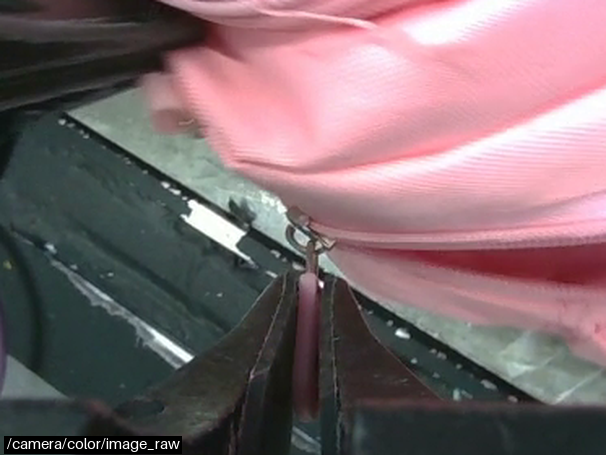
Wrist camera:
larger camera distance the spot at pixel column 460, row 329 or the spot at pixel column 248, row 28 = spot at pixel column 460, row 329
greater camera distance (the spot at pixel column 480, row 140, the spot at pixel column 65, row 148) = spot at pixel column 65, row 148
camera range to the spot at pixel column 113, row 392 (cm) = 30.4
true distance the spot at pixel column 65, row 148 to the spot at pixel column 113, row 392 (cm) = 11.8
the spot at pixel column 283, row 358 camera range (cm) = 9.8
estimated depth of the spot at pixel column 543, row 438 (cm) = 3.2
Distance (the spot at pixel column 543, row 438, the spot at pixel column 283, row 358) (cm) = 6.8
